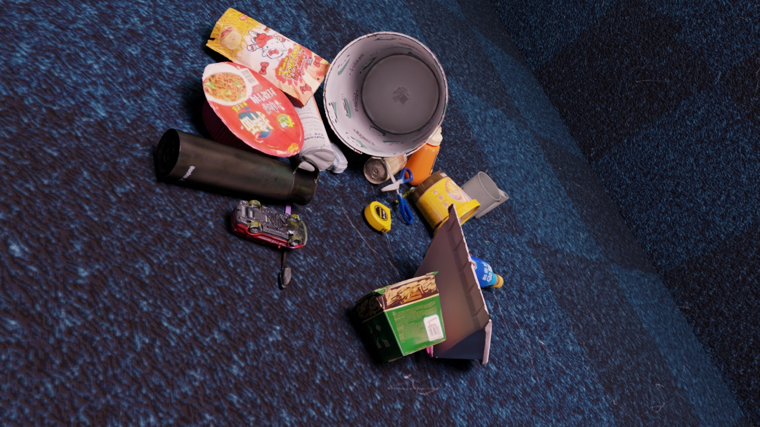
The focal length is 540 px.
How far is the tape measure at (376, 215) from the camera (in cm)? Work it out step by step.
Edges: (378, 201), (378, 231)
Actual size across the line of sight ≈ 5.7 cm
Size in the image = 231 - 201 = 30 px
Depth = focal length * actual size / size in the image = 540 * 5.7 / 30 = 102.6 cm
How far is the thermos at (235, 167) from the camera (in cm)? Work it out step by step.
Edges: (156, 149), (314, 197)
Actual size across the line of sight ≈ 24.4 cm
Size in the image = sqrt((314 - 156)^2 + (197 - 149)^2) = 165 px
Depth = focal length * actual size / size in the image = 540 * 24.4 / 165 = 79.9 cm
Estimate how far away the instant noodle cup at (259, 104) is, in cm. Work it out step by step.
Edges: (203, 119), (300, 119)
Actual size across the line of sight ≈ 15.9 cm
Size in the image = 300 - 203 = 97 px
Depth = focal length * actual size / size in the image = 540 * 15.9 / 97 = 88.5 cm
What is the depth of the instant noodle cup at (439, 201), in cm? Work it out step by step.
Edges: (428, 177), (464, 222)
Actual size across the line of sight ≈ 12.9 cm
Size in the image = sqrt((464 - 428)^2 + (222 - 177)^2) = 58 px
Depth = focal length * actual size / size in the image = 540 * 12.9 / 58 = 120.1 cm
